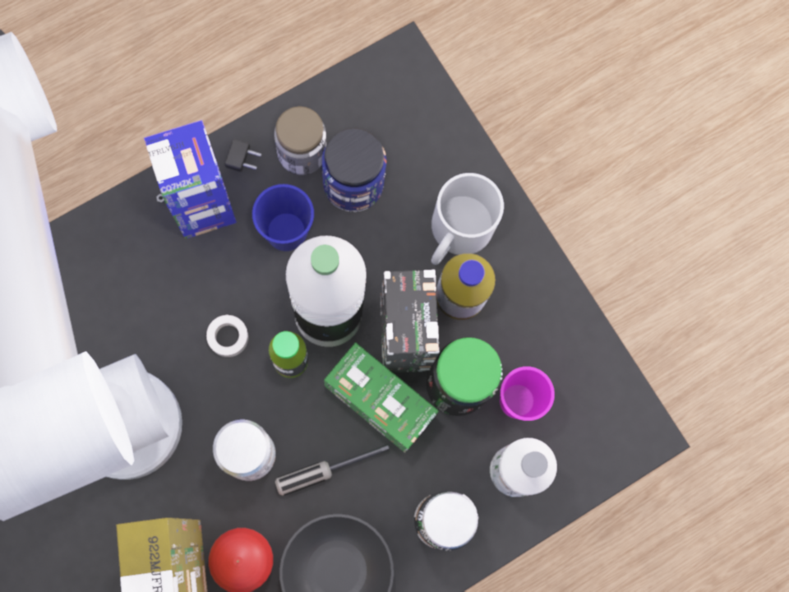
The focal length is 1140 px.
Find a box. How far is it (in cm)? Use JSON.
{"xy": [380, 397], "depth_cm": 140.7}
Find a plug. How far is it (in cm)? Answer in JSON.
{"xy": [239, 155], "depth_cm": 151.6}
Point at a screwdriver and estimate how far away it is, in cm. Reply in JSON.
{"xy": [317, 473], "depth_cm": 143.0}
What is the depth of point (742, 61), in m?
2.520
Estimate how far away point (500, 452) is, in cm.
141.8
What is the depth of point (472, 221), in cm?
152.4
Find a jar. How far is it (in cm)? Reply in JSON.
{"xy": [353, 169], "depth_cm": 141.2}
